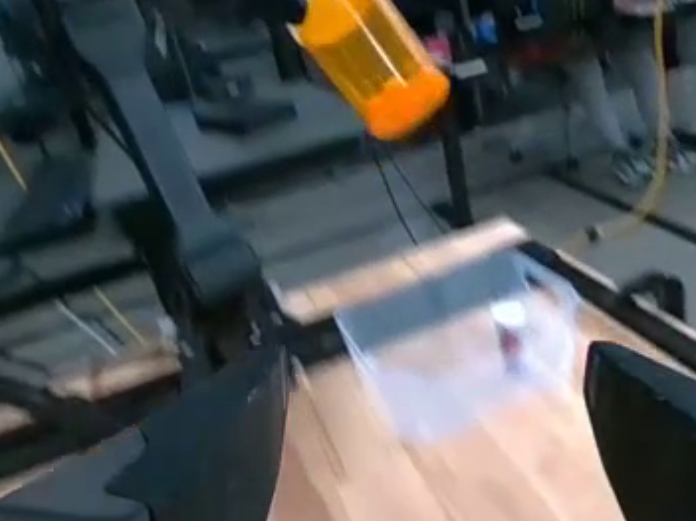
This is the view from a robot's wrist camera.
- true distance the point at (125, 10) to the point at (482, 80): 1.88 metres
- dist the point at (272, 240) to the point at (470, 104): 1.44 metres
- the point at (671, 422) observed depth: 0.08 metres
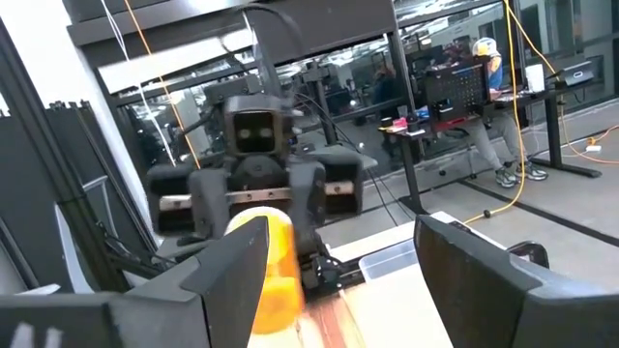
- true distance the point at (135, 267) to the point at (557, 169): 3.36 metres
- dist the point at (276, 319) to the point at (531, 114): 4.18 metres
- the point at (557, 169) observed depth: 2.80 metres
